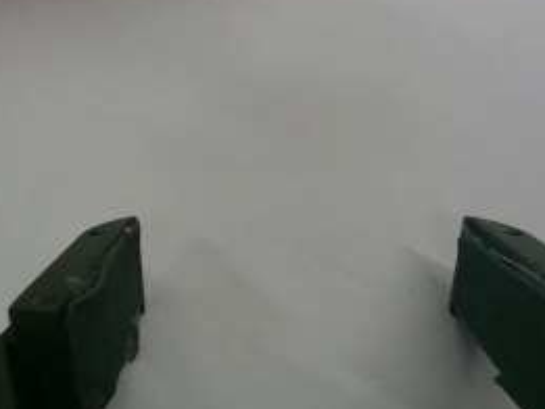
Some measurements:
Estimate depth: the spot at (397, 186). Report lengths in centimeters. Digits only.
14.8
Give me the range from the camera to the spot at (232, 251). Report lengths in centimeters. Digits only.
13.4
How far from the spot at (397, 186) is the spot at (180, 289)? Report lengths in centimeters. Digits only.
7.6
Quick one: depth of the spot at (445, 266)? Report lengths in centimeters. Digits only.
13.6
